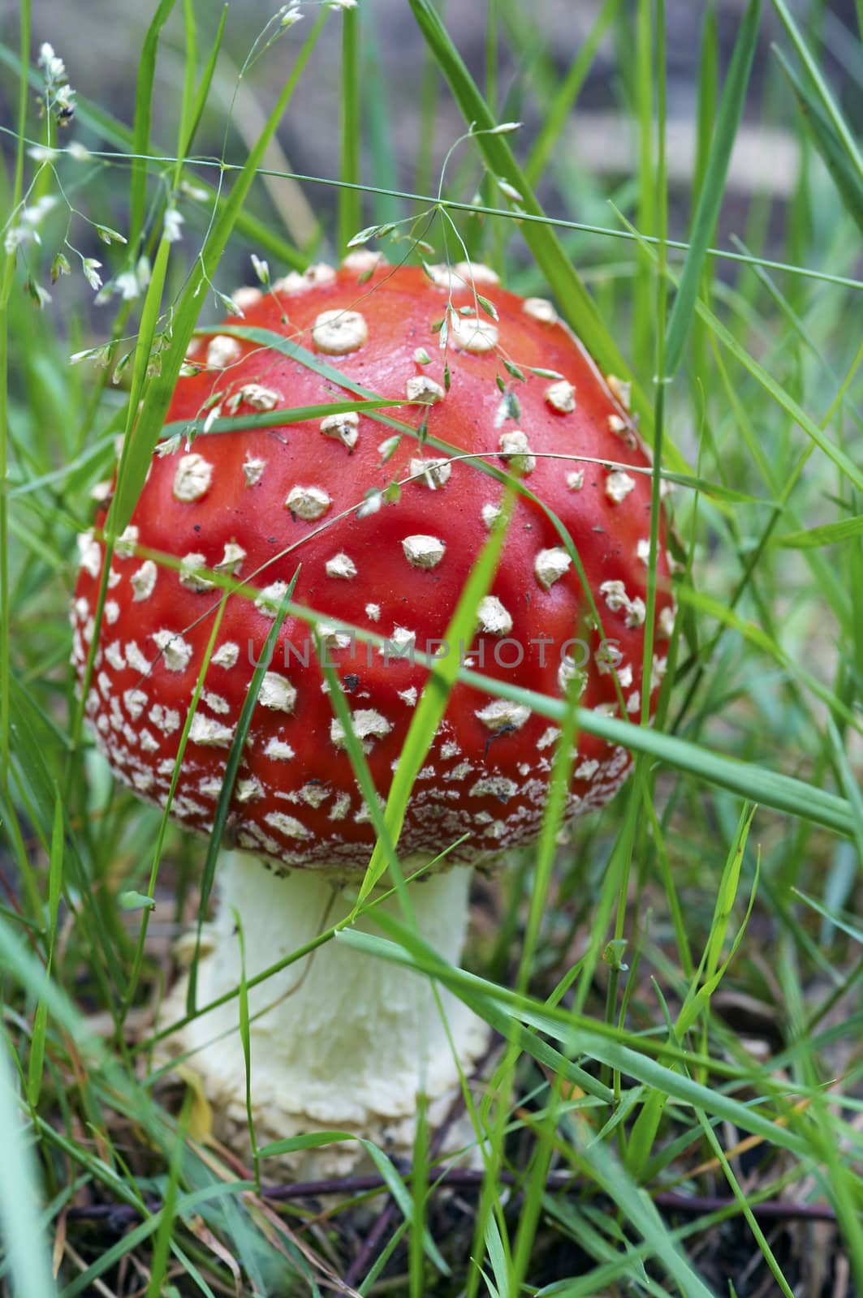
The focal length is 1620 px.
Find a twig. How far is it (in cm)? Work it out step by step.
Location: (472, 1183)
Endpoints: (71, 1209), (830, 1209)
Size in the image = 830 − 71 = 759 px
Real size ≈ 11.9 cm
Depth = focal length × real size / size in the image = 1620 × 11.9 / 759 = 25.4 cm
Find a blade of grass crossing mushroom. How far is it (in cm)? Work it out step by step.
Location: (521, 983)
Endpoints: (511, 1289), (568, 687)
Size in the image = √((568 − 511)² + (1289 − 687)²) = 605 px
Real size ≈ 6.8 cm
Depth = focal length × real size / size in the image = 1620 × 6.8 / 605 = 18.2 cm
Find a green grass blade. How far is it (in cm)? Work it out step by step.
Location: (229, 783)
Endpoints: (186, 1009), (295, 573)
Size in the image = √((295 − 186)² + (1009 − 573)²) = 449 px
Real size ≈ 6.2 cm
Depth = focal length × real size / size in the image = 1620 × 6.2 / 449 = 22.4 cm
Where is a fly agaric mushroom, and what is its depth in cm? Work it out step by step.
Location: (391, 597)
Endpoints: (274, 1136), (437, 272)
Size in the image = √((437 − 274)² + (1136 − 272)²) = 879 px
Real size ≈ 12.7 cm
Depth = focal length × real size / size in the image = 1620 × 12.7 / 879 = 23.4 cm
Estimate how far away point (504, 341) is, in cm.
24.3
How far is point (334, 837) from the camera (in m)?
0.231
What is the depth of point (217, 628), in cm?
22.4
